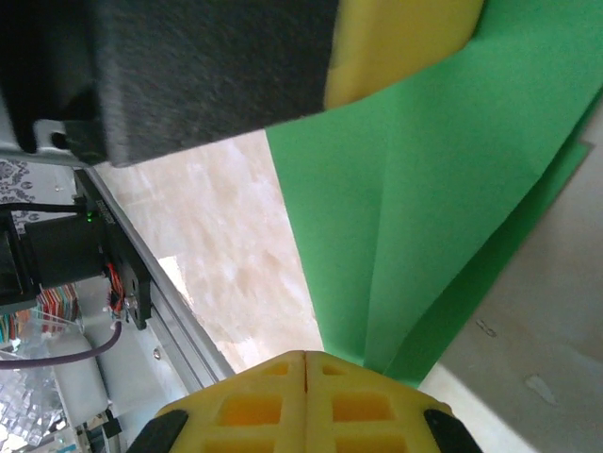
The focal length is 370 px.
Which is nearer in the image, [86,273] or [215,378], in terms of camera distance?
[215,378]

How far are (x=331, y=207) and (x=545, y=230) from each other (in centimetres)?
5.8

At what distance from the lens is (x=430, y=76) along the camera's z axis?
0.262 ft

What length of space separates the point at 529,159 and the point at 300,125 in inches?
2.66

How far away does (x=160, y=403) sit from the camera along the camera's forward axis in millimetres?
362

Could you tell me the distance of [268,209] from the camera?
14.2cm

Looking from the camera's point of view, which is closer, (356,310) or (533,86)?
(533,86)

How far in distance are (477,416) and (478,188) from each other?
0.057 metres

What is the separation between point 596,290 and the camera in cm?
6.6

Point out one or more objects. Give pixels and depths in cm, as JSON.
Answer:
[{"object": "paper", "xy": [443, 189], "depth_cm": 8.4}]

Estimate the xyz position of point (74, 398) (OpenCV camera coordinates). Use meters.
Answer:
(-0.397, 0.294, 0.642)

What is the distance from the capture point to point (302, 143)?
0.117 metres

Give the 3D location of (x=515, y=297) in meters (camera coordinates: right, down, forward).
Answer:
(0.045, 0.014, 0.078)

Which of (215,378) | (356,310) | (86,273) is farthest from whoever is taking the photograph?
(86,273)

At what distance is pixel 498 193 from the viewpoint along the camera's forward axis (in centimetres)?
7.5

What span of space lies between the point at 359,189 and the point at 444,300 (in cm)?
3.7

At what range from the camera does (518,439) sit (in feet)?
0.277

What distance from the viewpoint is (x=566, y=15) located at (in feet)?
0.199
